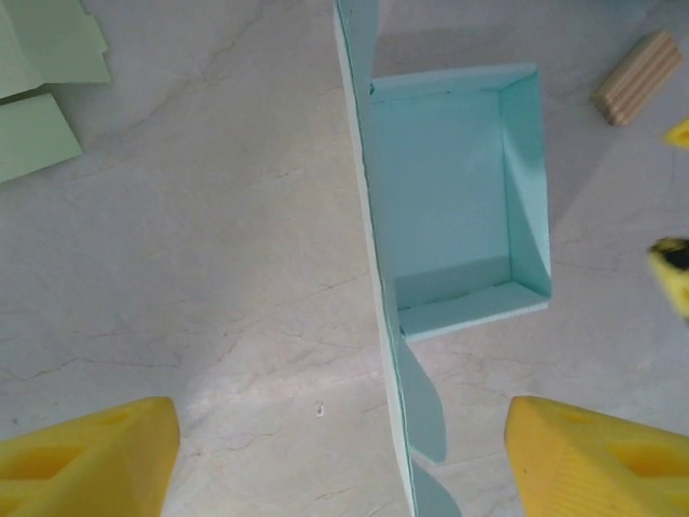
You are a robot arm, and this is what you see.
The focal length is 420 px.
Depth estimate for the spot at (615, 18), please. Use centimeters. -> 29 cm or so.
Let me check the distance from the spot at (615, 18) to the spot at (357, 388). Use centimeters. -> roughly 32 cm
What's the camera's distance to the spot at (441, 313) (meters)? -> 0.29 m.
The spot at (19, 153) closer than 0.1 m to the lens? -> No.
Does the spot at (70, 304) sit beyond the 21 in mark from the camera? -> No.
